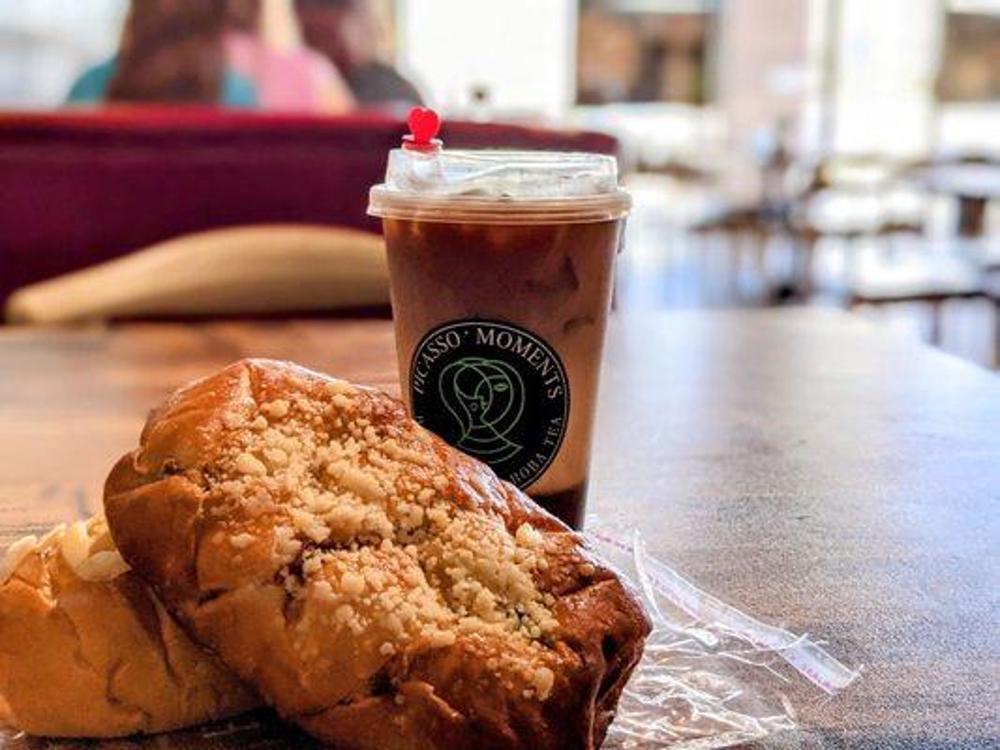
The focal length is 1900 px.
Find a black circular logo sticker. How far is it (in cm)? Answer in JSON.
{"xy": [492, 394], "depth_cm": 70.2}
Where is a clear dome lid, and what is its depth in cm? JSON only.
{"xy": [500, 186], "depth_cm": 70.4}
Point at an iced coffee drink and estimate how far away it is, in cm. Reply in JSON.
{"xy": [505, 304], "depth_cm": 70.7}
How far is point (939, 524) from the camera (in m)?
0.77
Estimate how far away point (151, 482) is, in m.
0.58
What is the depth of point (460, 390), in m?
0.70
